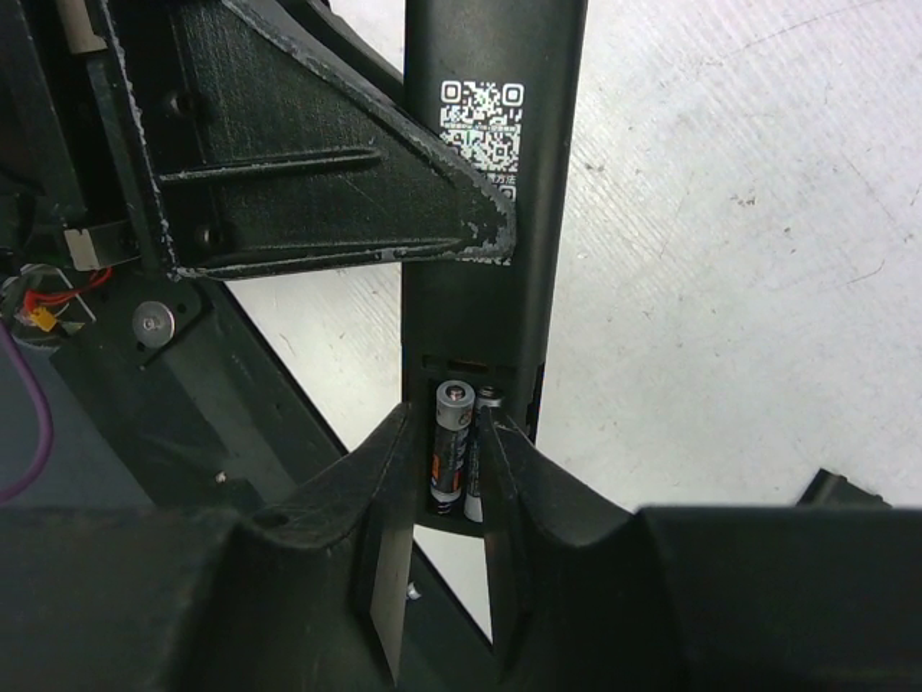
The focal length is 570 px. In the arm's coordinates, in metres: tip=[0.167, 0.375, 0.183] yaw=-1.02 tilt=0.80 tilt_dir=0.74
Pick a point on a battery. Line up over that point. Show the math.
Battery: pixel (455, 397)
Going straight down, the gripper lands at: (447, 415)
Gap right in the picture ≈ 0.002 m
Gap up in the picture ≈ 0.005 m
Picture right, in the arm's axes = (cos(yaw), sin(yaw)) = (cos(-1.02), sin(-1.02)) = (0.523, -0.852)
Picture up, in the arm's axes = (-sin(yaw), cos(yaw)) = (0.852, 0.523)
Move = gap right × picture right + gap up × picture up = 0.002 × (0.523, -0.852) + 0.005 × (0.852, 0.523) = (0.005, 0.001) m
Target = tip + move = (0.167, 0.375) + (0.005, 0.001) = (0.172, 0.376) m
Distance to move = √(0.005² + 0.001²) = 0.005 m
Already lined up (within 0.02 m)? 0.005 < 0.02, so yes
